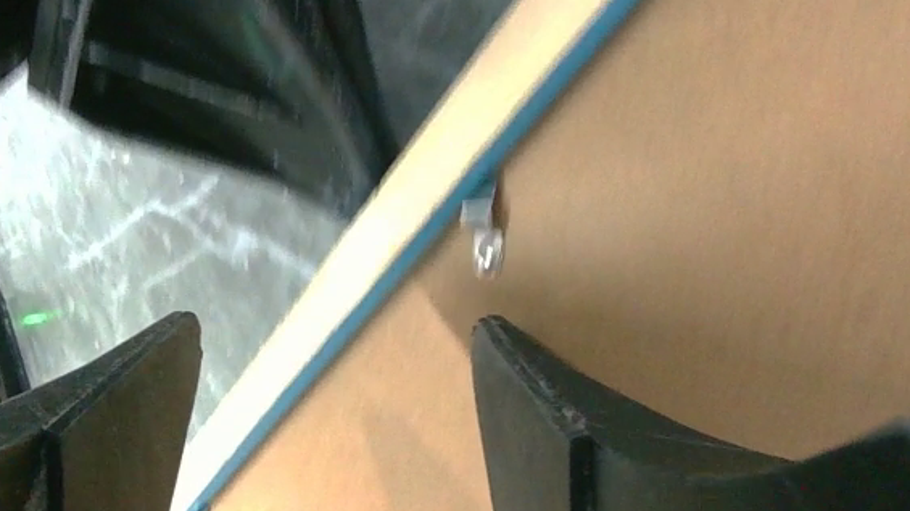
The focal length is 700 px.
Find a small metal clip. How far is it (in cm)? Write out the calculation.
Location: (479, 205)
Opposite edges: (476, 194), (490, 275)
Size in pixels = √((490 - 476)² + (275 - 194)²) = 82 px
Real size ≈ 1.8 cm
Depth = focal length × real size / size in pixels = 700 × 1.8 / 82 = 15.4 cm
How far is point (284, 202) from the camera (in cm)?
22.2
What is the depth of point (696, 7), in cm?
12.0
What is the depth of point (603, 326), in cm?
13.8
